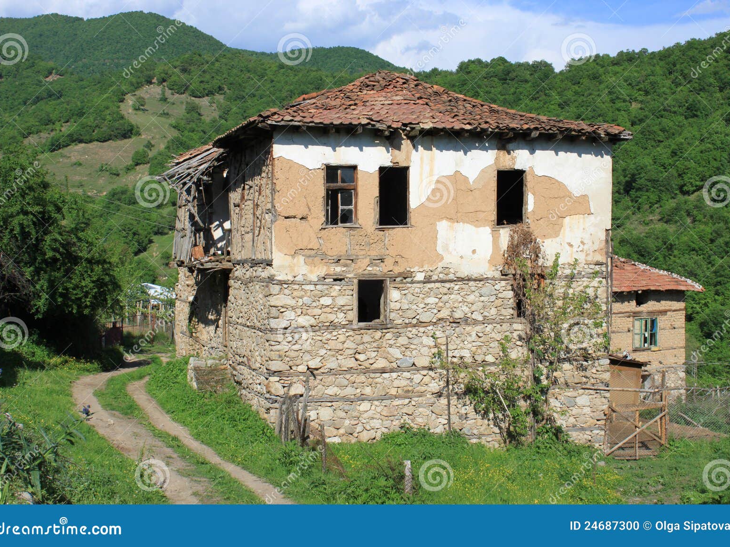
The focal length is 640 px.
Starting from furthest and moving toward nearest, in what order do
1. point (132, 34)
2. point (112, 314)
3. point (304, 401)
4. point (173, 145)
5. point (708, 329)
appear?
1. point (132, 34)
2. point (173, 145)
3. point (708, 329)
4. point (112, 314)
5. point (304, 401)

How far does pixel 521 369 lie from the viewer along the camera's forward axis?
1453 cm

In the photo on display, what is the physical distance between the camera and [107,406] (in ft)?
51.8

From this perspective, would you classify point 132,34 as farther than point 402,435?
Yes

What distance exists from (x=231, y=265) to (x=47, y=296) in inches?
331

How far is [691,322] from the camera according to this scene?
3420 centimetres

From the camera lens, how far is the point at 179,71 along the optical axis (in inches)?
2463

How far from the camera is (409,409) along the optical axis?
540 inches

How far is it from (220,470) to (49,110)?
5557 centimetres

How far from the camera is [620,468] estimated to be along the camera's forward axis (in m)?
13.7

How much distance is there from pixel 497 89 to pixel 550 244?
25.7m

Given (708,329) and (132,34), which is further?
(132,34)

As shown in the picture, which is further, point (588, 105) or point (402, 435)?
point (588, 105)

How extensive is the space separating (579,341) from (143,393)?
11858 mm

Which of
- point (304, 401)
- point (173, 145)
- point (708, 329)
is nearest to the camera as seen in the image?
point (304, 401)

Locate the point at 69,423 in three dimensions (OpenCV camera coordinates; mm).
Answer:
(-5405, 2750, 11631)

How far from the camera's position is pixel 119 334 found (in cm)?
3123

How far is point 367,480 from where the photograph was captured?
33.7 ft

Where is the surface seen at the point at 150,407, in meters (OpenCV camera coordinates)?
(-5.46, 3.40, 16.16)

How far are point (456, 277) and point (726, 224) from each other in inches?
1111

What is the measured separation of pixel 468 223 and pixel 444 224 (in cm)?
58

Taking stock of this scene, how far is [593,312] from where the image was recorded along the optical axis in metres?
14.9

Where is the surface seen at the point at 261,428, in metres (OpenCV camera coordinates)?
(-2.13, 3.19, 13.12)
